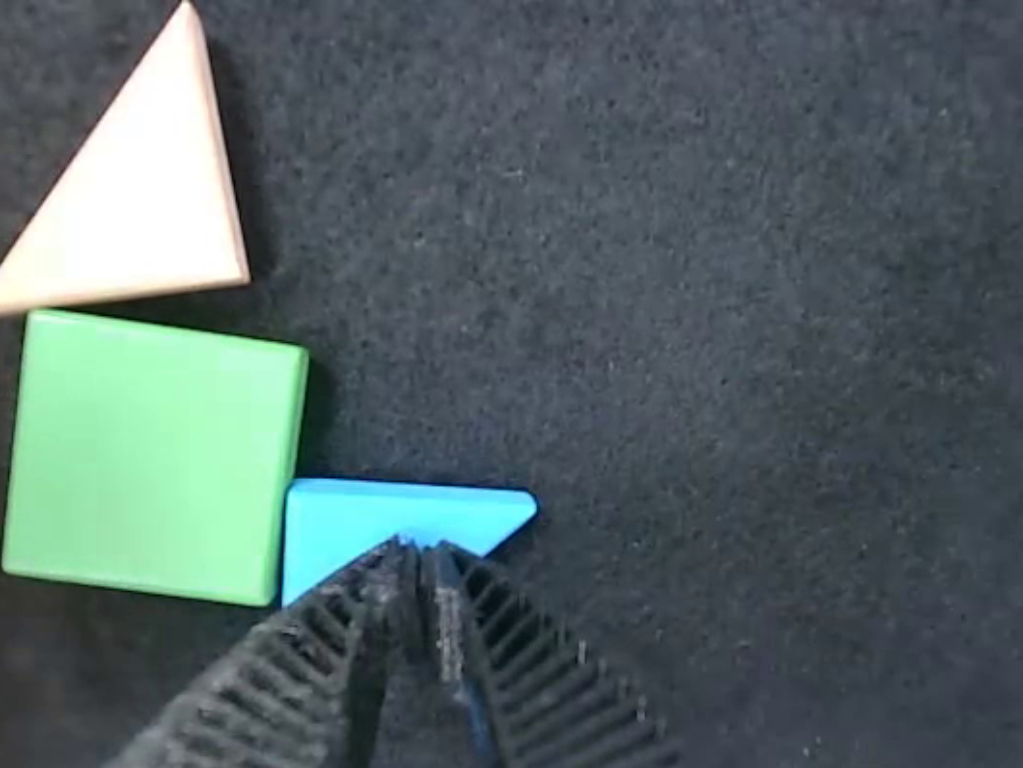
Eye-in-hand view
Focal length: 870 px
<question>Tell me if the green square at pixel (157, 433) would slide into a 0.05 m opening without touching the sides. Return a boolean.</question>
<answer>True</answer>
